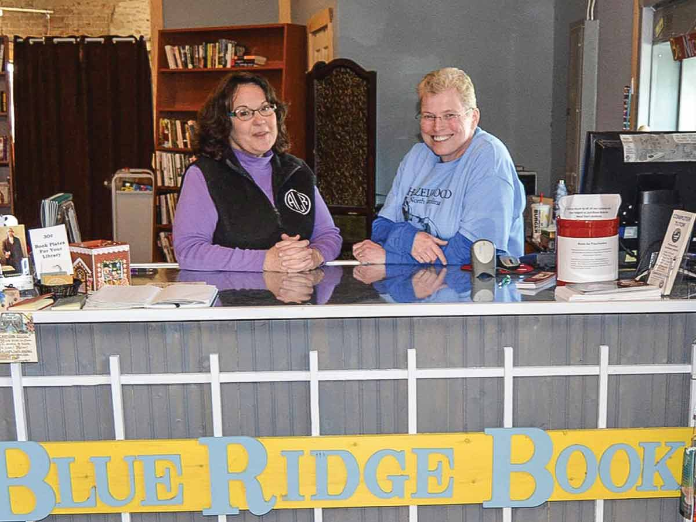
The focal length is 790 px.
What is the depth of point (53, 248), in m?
2.203
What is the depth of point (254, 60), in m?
6.254
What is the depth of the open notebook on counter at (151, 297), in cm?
211.5
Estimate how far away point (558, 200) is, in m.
3.672
